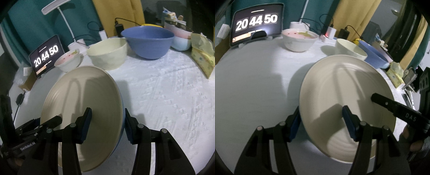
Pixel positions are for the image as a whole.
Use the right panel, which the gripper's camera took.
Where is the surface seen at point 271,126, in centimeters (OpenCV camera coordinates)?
(-7.3, 5.7, 9.3)

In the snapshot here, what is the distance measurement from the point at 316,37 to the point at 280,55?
128 mm

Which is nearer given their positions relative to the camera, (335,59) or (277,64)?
(335,59)

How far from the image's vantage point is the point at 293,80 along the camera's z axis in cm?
16.2

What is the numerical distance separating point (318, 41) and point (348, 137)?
1.268 ft

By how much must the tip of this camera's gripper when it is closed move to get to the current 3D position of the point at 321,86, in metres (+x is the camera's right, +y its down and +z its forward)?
(0.000, -0.036, 0.006)

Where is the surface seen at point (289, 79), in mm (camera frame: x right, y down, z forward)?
(-66, -16, 160)

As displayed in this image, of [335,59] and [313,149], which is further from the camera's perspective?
[335,59]

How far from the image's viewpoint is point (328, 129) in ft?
0.338

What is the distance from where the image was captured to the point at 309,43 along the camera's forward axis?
0.698 feet

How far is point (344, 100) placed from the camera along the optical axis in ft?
0.457

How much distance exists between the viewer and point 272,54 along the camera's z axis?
19.6 centimetres

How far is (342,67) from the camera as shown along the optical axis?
169mm

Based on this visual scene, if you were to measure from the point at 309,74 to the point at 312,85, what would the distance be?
0.018 meters

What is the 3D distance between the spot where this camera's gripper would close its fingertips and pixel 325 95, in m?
0.022

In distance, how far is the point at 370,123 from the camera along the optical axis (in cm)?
12.8

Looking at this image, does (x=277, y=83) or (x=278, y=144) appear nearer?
(x=278, y=144)

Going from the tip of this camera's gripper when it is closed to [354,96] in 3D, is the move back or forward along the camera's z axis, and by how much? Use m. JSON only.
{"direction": "forward", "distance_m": 0.020}

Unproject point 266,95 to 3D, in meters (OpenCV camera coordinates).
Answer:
(-0.096, 0.015, 0.119)

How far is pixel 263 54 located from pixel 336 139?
27.1cm

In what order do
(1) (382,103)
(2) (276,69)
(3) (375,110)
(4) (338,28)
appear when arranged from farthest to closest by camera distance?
(4) (338,28)
(2) (276,69)
(3) (375,110)
(1) (382,103)

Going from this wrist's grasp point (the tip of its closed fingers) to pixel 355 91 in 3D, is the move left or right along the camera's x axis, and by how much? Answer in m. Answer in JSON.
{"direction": "right", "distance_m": 0.068}

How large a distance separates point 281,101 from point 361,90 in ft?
0.513

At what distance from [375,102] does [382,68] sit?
0.392 m

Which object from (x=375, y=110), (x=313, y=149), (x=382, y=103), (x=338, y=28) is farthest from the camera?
(x=338, y=28)

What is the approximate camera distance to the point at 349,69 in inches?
6.82

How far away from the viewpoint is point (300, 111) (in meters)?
0.088
